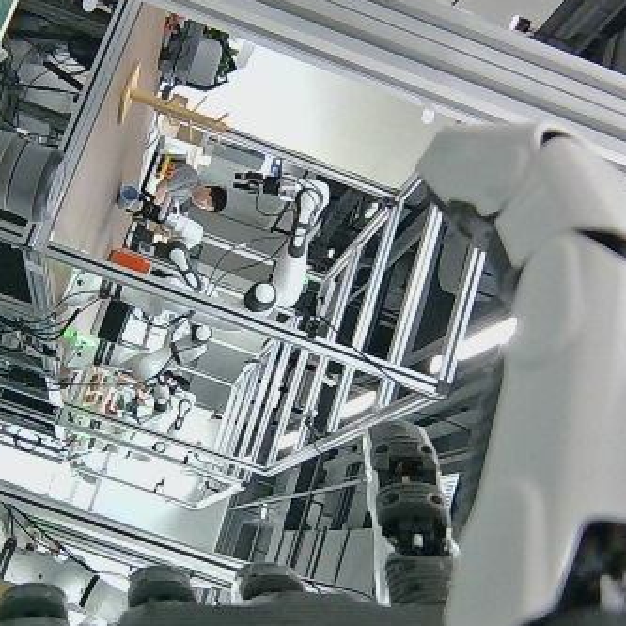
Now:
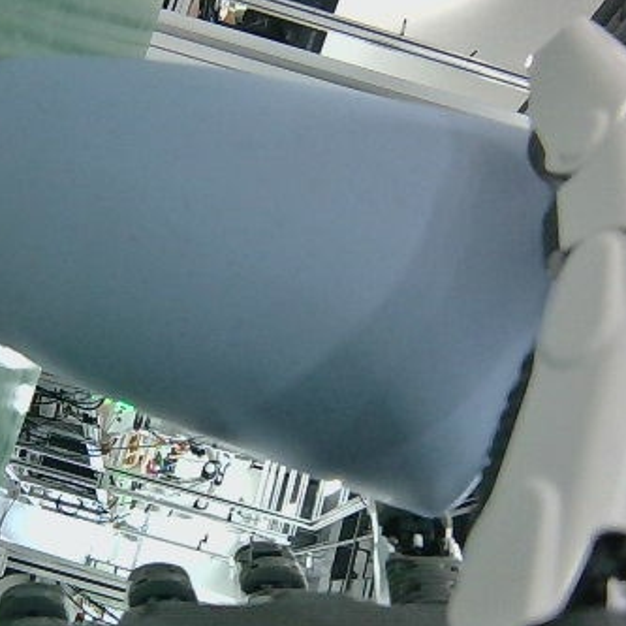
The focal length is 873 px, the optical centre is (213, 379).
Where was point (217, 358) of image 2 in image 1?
moved
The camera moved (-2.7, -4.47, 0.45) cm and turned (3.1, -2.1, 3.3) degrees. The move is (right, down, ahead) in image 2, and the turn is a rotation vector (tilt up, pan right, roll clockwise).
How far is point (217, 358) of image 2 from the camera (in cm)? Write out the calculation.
In image 1: it moved, so can't triangulate
Estimated depth ≈ 12.4 cm
